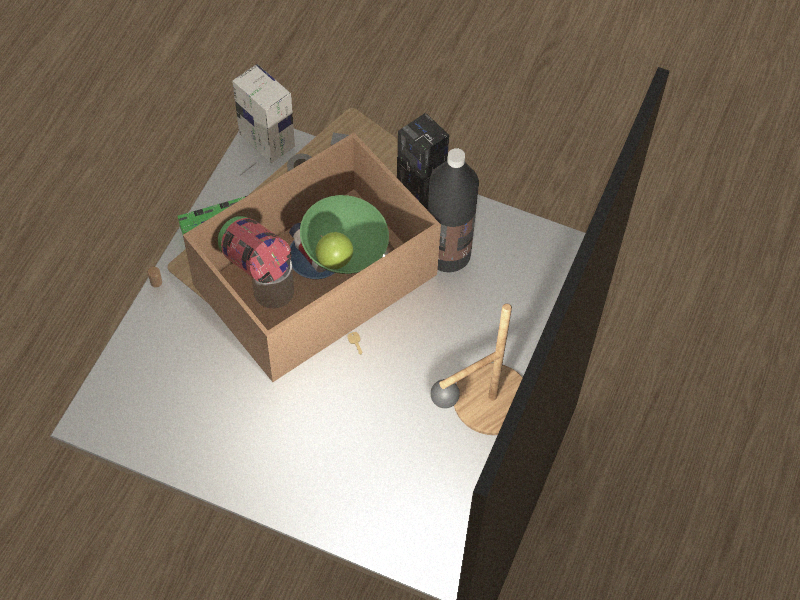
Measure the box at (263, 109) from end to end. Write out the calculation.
True span ≈ 19.9 cm
Endpoints: (258, 65), (271, 163)
Span in pixels = √((271 − 258)² + (163 − 65)²) = 99 px
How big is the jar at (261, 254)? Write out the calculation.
True span ≈ 14.2 cm
Endpoints: (222, 227), (285, 270)
Span in pixels = √((285 − 222)² + (270 − 227)²) = 76 px
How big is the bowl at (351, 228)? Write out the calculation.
True span ≈ 15.5 cm
Endpoints: (309, 256), (377, 211)
Span in pixels = √((377 − 309)² + (256 − 211)²) = 82 px
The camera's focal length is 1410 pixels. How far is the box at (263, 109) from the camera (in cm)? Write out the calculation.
Distance from the camera = focal length × true span ÷ span in pixels = 1410 × 19.9 ÷ 99 = 283.4 cm
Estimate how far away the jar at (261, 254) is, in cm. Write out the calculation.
Distance from the camera = focal length × true span ÷ span in pixels = 1410 × 14.2 ÷ 76 = 263.4 cm
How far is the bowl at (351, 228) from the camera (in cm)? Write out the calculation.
Distance from the camera = focal length × true span ÷ span in pixels = 1410 × 15.5 ÷ 82 = 266.5 cm
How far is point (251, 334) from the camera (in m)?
2.482
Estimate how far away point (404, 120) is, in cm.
376.0
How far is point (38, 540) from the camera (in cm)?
313.7
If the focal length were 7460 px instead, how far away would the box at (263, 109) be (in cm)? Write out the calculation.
Distance from the camera = focal length × true span ÷ span in pixels = 7460 × 19.9 ÷ 99 = 1499.5 cm
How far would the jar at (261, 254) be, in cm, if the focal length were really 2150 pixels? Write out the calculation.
Distance from the camera = focal length × true span ÷ span in pixels = 2150 × 14.2 ÷ 76 = 401.7 cm
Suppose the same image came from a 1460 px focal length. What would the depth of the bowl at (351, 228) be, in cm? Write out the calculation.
Distance from the camera = focal length × true span ÷ span in pixels = 1460 × 15.5 ÷ 82 = 276.0 cm
